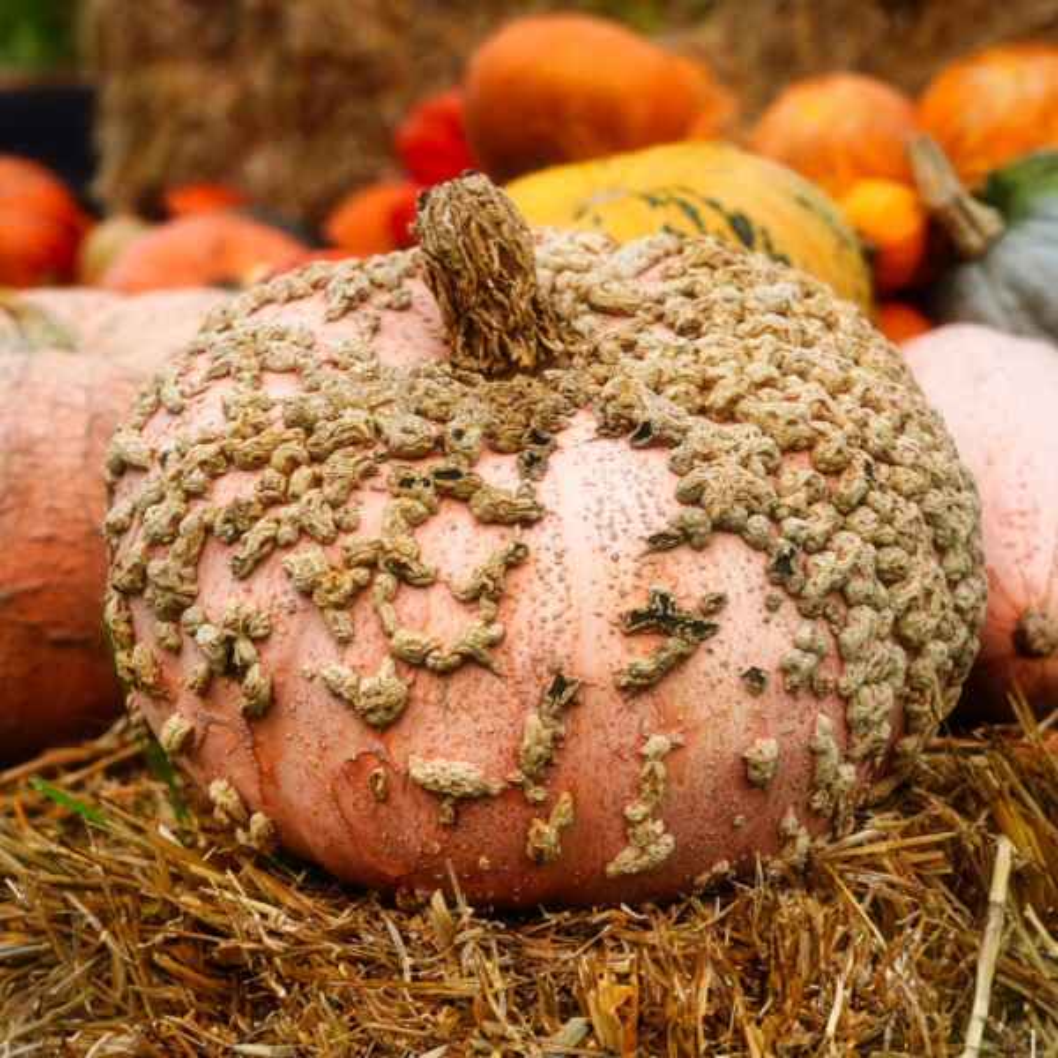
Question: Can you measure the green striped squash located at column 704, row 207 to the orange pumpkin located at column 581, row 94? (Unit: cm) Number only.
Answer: 40

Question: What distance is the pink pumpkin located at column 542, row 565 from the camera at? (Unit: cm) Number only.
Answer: 65

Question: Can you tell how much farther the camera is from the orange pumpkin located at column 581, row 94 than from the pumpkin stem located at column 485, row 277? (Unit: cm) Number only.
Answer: 56

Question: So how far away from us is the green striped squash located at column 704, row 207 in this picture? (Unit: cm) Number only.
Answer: 89

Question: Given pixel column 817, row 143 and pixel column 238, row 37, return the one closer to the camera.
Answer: pixel column 817, row 143

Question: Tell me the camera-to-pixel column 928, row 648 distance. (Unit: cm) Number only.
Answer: 69

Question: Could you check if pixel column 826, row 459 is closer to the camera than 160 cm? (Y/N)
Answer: Y

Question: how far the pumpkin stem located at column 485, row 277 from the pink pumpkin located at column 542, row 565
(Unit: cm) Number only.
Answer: 12

